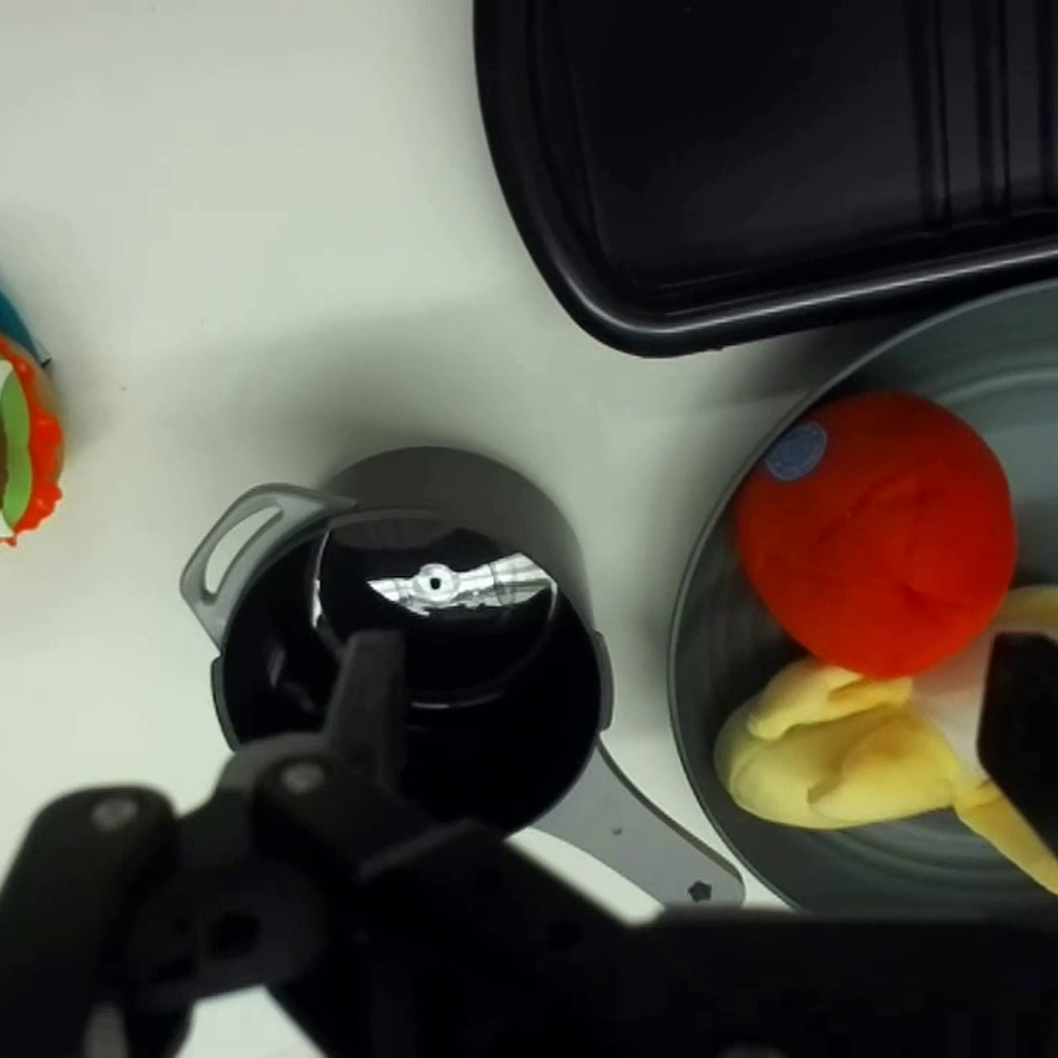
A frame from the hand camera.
If the red plush ball were dragged vertically to the bottom of the photo, would the bottom-left quarter contain it?
[A] no
[B] yes
[A]
Calling sorted(objects, key=lambda o: o.y) on pixel coordinates with y pointing down, which is first, the yellow plush or the red plush ball?
[A] the yellow plush
[B] the red plush ball
[B]
If the photo were flipped upside down, which of the red plush ball or the yellow plush would end up nearer the top edge?
[A] the red plush ball
[B] the yellow plush
[B]
Assuming grippers parked at each side edge of the image and the closer one picks things up, will the right gripper pick up the yellow plush?
[A] yes
[B] no
[A]
Would shoving the red plush ball leftward bring it closer to the middle of the picture?
[A] yes
[B] no
[A]
